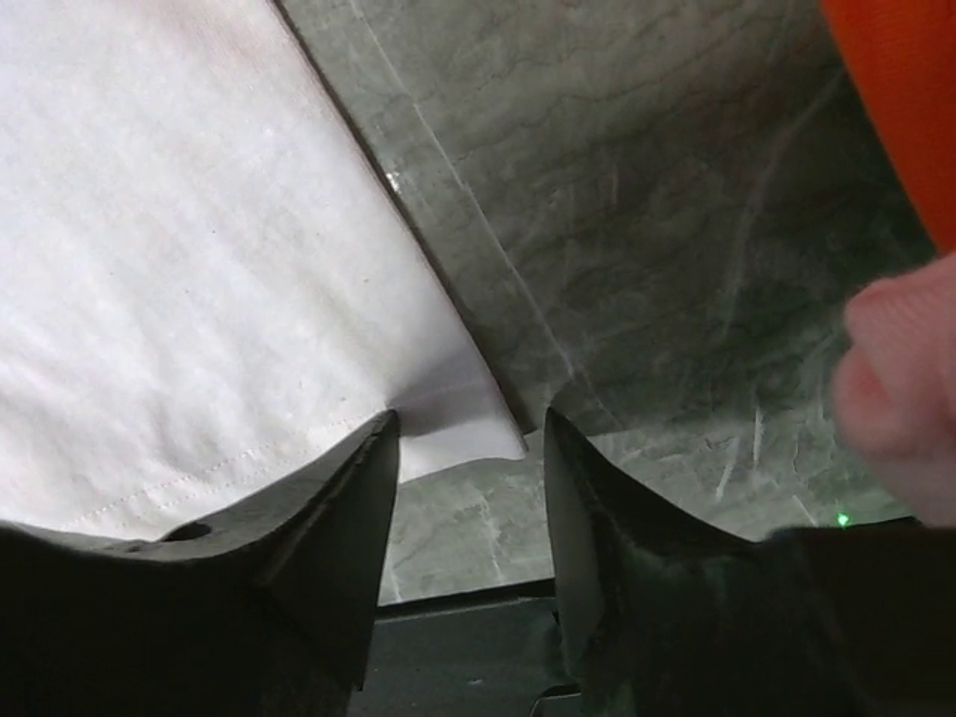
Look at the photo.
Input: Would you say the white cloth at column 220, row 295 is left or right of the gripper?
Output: Left.
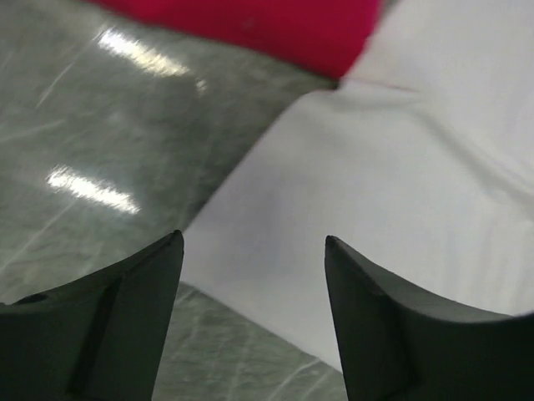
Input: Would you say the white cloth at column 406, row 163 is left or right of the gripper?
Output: Right.
